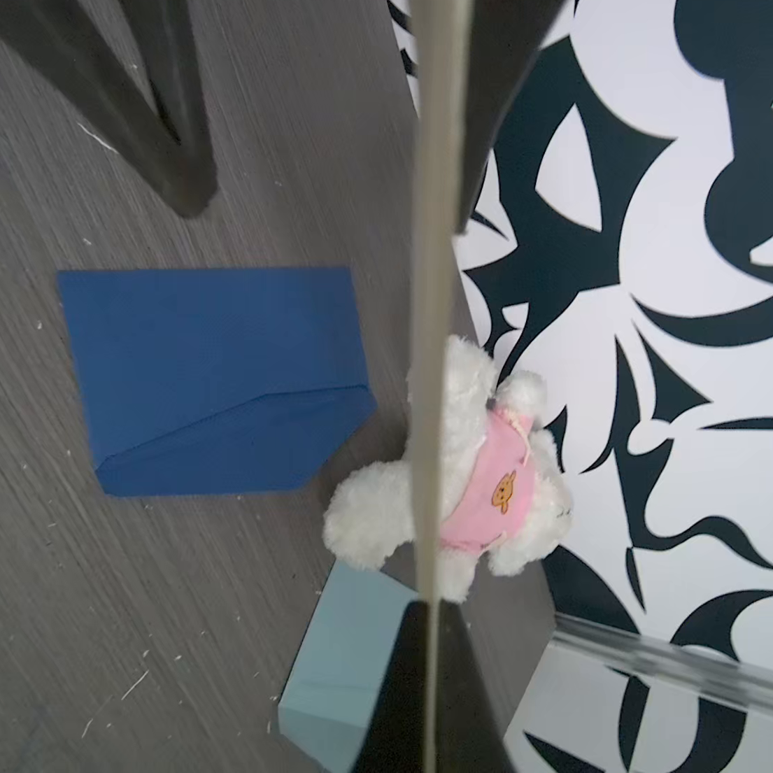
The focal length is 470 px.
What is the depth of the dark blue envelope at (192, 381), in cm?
34.4
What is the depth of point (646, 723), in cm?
59.9
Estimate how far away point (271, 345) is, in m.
0.366
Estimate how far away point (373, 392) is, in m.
0.446
